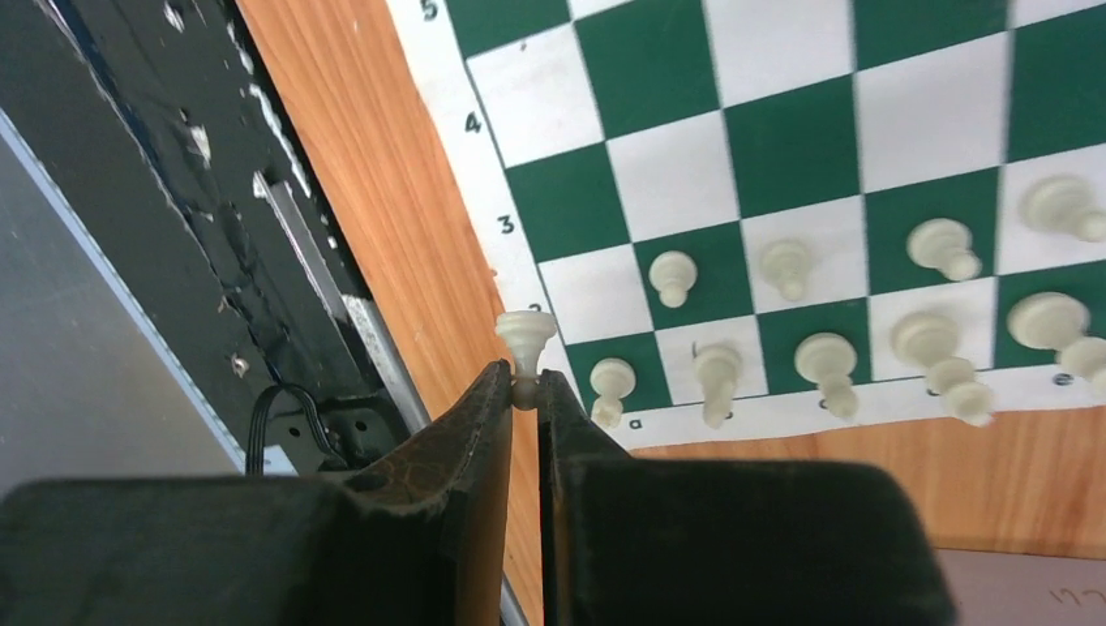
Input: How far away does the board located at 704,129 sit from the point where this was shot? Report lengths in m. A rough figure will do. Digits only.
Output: 0.18
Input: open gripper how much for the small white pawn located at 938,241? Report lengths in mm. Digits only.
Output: 22
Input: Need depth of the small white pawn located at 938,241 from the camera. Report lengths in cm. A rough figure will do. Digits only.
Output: 17
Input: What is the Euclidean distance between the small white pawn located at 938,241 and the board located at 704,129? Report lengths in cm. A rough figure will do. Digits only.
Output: 8
